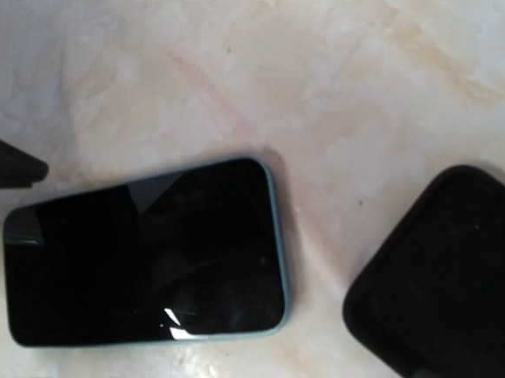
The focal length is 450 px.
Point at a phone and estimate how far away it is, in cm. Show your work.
Pixel: (172, 256)
Edges: (133, 181), (153, 341)
Apparent size = sqrt((153 - 133)^2 + (341 - 181)^2) = 161 px
Actual size ≈ 6.9 cm
Distance = focal length * actual size / apparent size = 450 * 6.9 / 161 = 19.3 cm
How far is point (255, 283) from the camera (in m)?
0.167
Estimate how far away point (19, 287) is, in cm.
20.1
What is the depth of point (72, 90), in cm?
22.1
